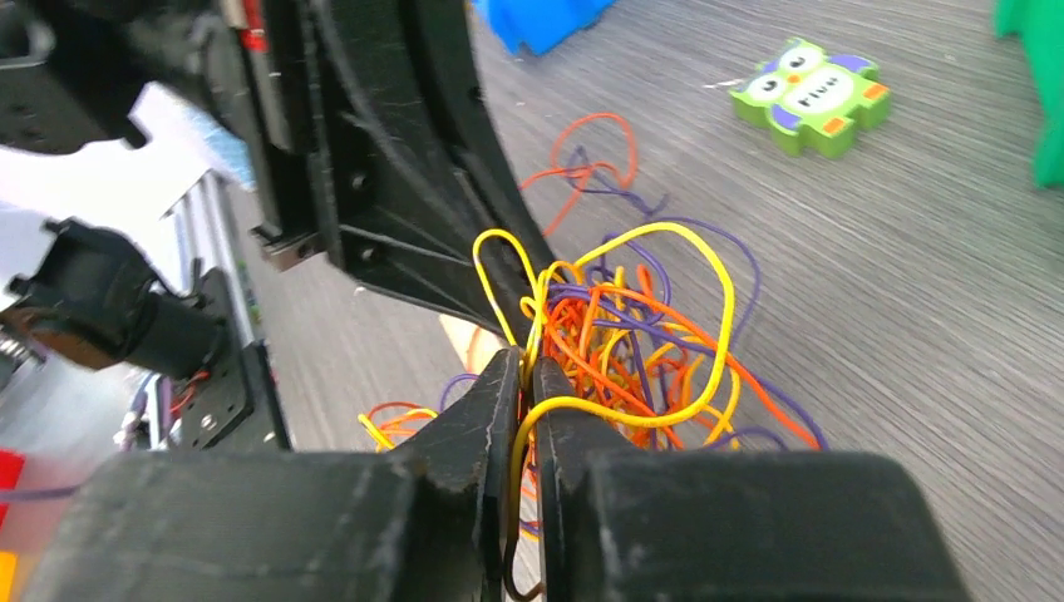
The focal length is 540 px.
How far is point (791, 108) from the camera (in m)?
0.28
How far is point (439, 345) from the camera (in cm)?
35.3
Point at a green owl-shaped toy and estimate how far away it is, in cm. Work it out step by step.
Position in the image: (814, 97)
Edges: (771, 136), (861, 58)
Size in pixels = √((861 − 771)² + (136 − 58)²) = 119 px
Real size ≈ 5.8 cm
Distance = focal length × real size ÷ size in pixels = 540 × 5.8 ÷ 119 = 26.3 cm
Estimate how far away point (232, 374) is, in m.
0.43
